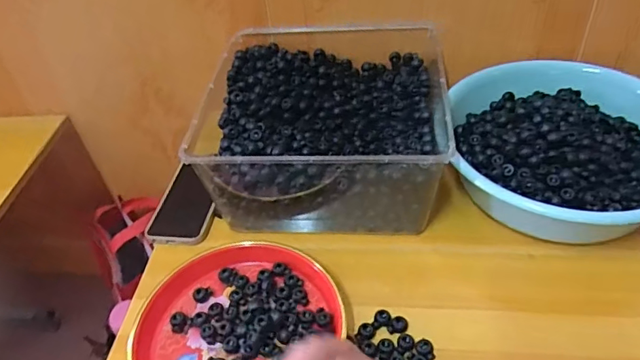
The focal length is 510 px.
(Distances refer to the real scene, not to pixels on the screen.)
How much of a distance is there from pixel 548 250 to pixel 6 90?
85.3 centimetres

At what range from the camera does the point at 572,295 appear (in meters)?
0.524

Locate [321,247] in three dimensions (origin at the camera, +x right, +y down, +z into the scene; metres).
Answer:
(0.002, 0.082, 0.618)

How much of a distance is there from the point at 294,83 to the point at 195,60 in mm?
164

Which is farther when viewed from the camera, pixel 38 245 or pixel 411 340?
pixel 38 245

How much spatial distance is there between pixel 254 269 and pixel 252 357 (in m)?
0.107

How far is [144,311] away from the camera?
546mm

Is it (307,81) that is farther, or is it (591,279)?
(307,81)

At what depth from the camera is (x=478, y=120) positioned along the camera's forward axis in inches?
25.85

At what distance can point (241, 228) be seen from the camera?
640mm

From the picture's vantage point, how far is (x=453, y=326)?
1.704 feet

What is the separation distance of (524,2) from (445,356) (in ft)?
1.462

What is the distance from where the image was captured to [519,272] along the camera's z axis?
1.819 ft

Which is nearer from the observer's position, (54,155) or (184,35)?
(184,35)

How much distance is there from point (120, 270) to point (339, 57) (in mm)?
534

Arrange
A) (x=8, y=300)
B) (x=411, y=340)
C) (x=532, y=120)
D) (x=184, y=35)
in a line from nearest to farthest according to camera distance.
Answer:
(x=411, y=340)
(x=532, y=120)
(x=184, y=35)
(x=8, y=300)

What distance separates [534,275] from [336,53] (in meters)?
0.390

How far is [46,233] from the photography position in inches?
41.02

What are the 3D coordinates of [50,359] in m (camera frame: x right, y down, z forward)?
(-0.569, 0.380, 1.072)

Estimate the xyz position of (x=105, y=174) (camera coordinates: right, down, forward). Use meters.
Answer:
(-0.408, -0.011, 0.965)

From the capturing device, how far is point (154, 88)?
817 mm

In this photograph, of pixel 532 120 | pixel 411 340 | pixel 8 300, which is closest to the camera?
pixel 411 340

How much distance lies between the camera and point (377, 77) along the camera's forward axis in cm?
71.9
